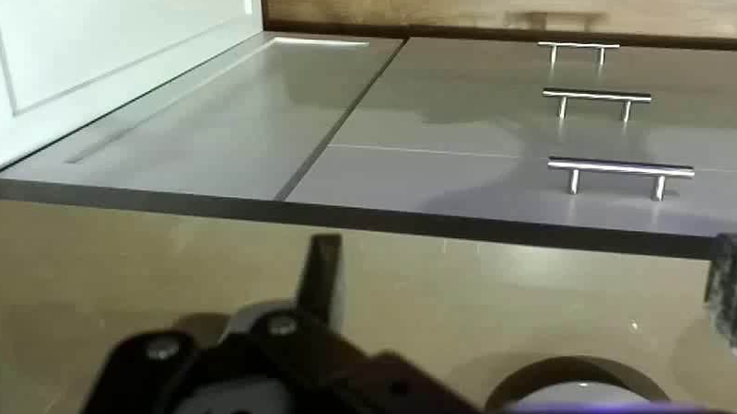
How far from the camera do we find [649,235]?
20.73 inches

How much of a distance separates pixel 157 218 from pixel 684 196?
46.4cm

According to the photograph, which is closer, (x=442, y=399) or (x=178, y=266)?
(x=442, y=399)

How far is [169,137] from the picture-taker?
0.760 metres

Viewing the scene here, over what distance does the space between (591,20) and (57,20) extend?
0.993 metres

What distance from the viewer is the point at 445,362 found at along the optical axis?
58.1 centimetres

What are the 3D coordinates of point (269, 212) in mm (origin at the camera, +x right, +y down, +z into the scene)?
(-84, 5, 580)

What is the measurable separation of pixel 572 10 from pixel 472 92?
1.725 ft

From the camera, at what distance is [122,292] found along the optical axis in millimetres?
622

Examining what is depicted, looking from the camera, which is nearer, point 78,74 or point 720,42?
point 78,74

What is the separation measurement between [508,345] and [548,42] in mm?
761

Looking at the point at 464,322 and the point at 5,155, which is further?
the point at 5,155

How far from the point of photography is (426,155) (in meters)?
0.701

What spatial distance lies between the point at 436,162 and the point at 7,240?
40.3 cm

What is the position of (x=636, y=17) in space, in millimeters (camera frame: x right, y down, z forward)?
(531, -376, 1308)

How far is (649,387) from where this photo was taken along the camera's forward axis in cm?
54.8

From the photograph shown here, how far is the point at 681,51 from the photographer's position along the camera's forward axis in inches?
47.47

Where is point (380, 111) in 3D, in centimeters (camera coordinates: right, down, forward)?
(1.6, -12.0, 84.9)

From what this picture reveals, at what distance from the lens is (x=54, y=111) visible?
0.729 meters

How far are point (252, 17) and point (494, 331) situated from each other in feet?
2.935

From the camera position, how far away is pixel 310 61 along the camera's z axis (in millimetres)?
1113

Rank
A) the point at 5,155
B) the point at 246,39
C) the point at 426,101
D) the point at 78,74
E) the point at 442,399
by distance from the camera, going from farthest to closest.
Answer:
the point at 246,39, the point at 426,101, the point at 78,74, the point at 5,155, the point at 442,399

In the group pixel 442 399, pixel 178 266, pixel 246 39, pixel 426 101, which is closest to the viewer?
pixel 442 399
